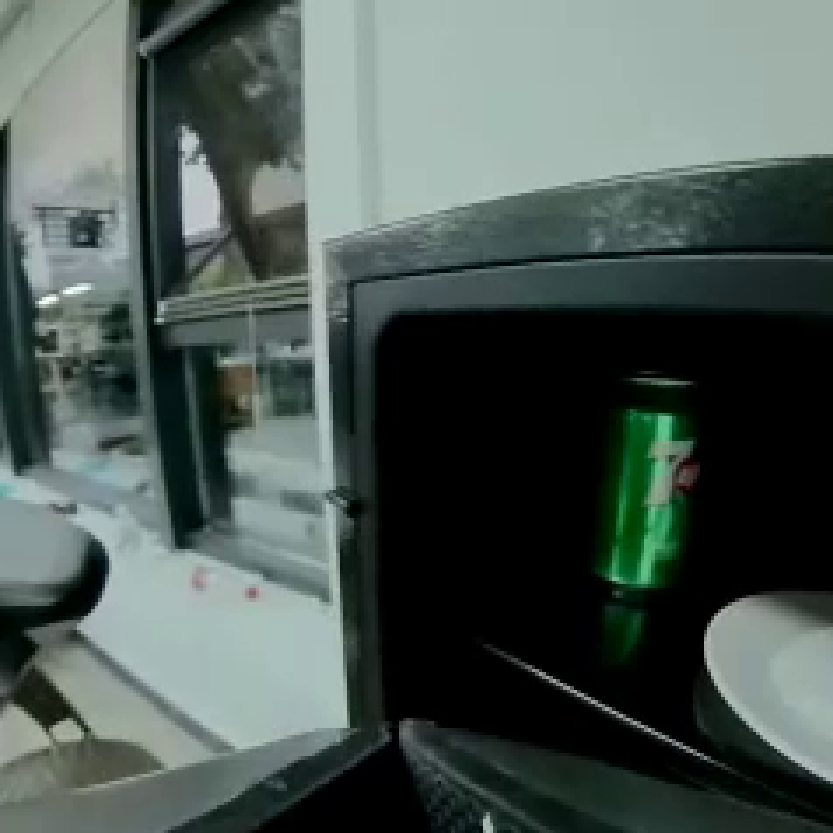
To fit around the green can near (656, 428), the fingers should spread 0.042 m.
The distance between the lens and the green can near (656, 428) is 0.242 m.
